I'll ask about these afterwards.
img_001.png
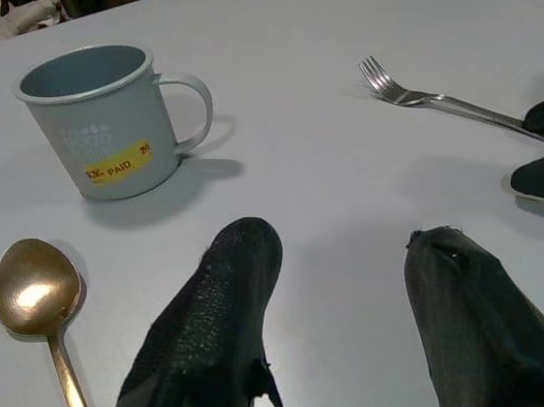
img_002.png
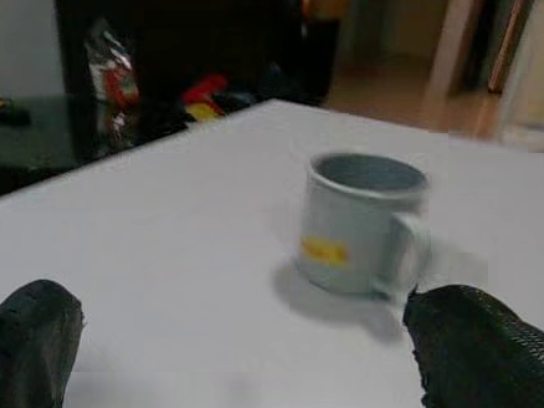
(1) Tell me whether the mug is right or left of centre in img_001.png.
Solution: left
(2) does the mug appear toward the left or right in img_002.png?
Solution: right
